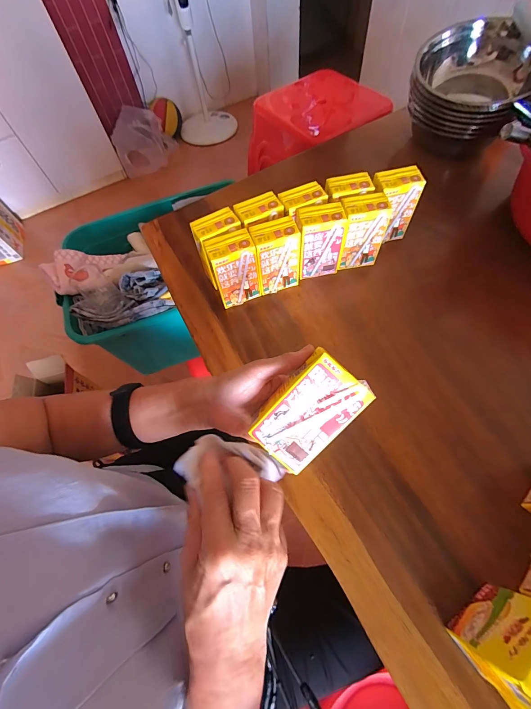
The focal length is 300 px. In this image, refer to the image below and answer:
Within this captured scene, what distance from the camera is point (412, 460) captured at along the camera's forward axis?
36.9cm

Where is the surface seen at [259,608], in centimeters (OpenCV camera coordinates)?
(-0.4, 18.5, 22.1)

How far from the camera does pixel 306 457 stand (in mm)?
287

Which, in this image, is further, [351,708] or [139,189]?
[139,189]

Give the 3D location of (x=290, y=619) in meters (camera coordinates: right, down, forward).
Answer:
(0.039, 0.402, 0.462)

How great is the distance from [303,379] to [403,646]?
0.905 feet

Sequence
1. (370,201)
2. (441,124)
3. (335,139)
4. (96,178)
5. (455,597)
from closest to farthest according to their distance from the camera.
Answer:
(455,597), (370,201), (441,124), (335,139), (96,178)

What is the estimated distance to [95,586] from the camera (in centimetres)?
21.0

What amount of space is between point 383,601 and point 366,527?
0.065 meters

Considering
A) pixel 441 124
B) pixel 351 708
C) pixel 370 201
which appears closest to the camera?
pixel 370 201

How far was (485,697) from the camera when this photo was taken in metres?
0.271

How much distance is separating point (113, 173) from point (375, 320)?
205.7 centimetres

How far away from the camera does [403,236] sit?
527 mm

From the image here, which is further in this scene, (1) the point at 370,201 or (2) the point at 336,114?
(2) the point at 336,114

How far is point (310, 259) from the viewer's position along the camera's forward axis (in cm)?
47.0

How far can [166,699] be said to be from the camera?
200 mm

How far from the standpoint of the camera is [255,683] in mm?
216

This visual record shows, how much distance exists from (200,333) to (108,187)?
196.4cm

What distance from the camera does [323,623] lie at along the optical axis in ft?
1.468

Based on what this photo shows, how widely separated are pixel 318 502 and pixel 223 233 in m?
0.365

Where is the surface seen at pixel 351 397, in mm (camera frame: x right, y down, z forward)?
(78, 39, 274)

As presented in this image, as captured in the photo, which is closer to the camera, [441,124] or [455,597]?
[455,597]

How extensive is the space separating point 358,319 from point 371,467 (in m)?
0.214
